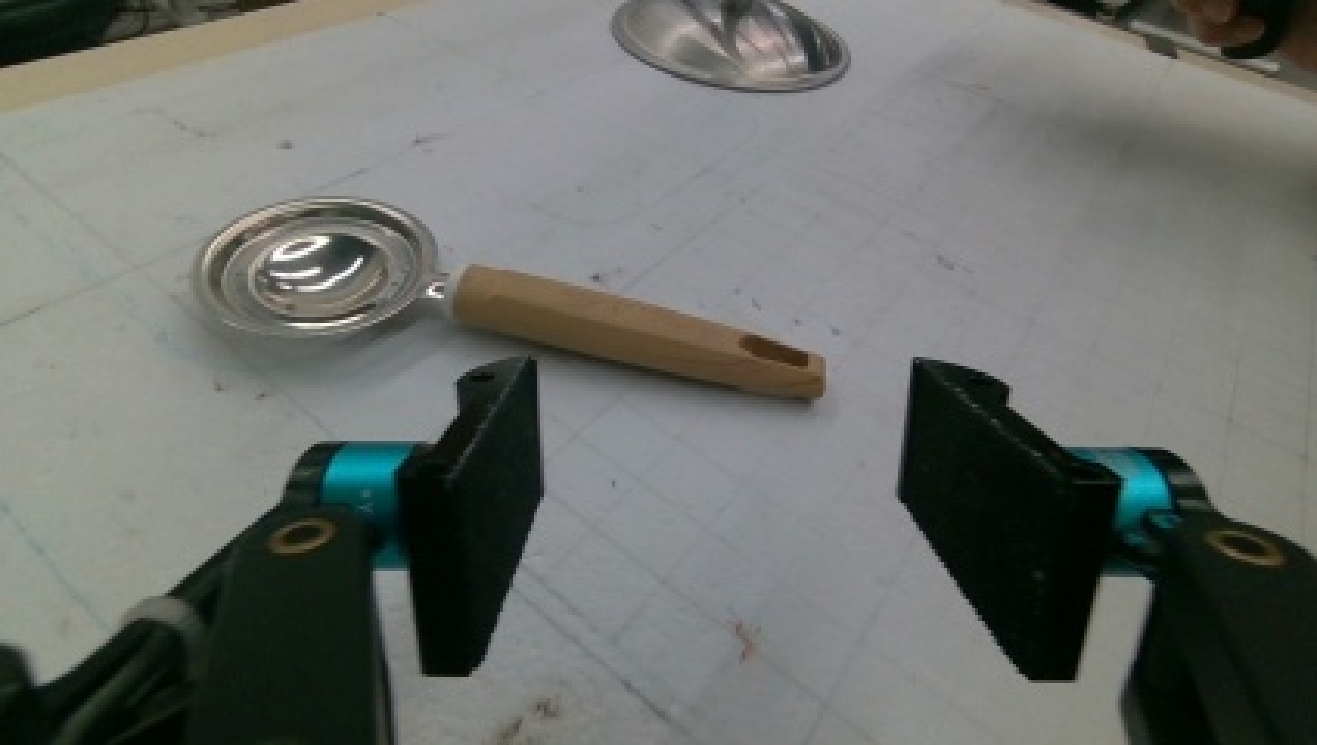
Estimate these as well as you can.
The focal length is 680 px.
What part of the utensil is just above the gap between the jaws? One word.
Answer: Handle
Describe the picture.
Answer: A black and teal gripper faces a round metal utensil with a wooden handle on a marked white table, with a shiny metal object behind it.
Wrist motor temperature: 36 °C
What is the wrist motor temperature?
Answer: 36 °C
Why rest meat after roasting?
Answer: Resting helps the meat keep more of its juices when it is cut.
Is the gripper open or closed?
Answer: The gripper is open, with nothing between its jaws.
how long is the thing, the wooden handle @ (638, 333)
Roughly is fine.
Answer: Around 12 cm
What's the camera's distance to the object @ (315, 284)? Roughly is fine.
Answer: Around 22 cm
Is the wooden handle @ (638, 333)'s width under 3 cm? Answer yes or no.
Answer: Yes
